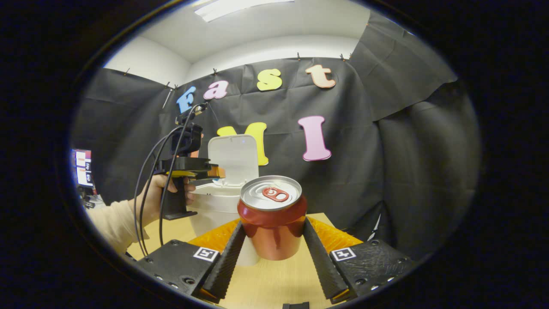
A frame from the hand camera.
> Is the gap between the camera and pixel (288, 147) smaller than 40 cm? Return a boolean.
false
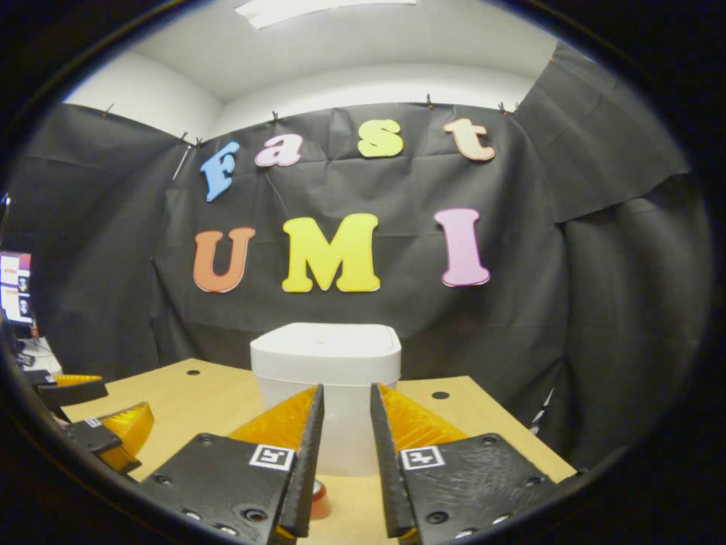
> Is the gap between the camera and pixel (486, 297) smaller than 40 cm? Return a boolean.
false
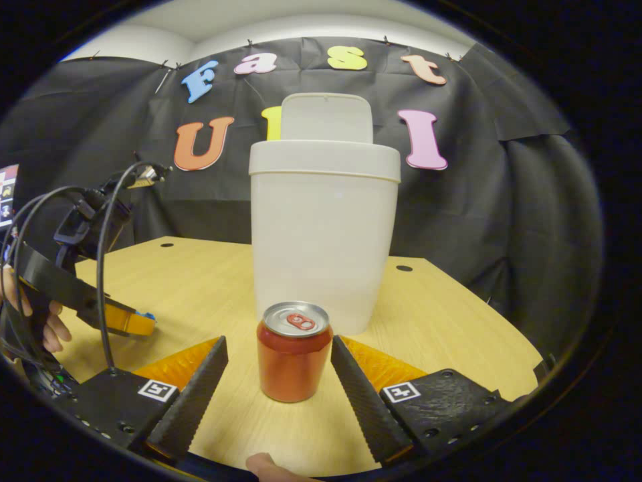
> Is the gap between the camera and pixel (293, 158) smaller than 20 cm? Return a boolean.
false
